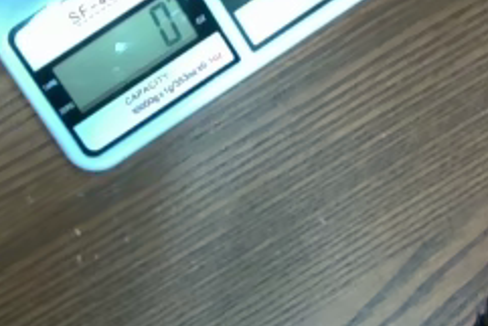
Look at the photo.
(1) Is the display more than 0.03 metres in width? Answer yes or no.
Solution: no
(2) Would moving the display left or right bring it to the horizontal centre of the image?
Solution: right
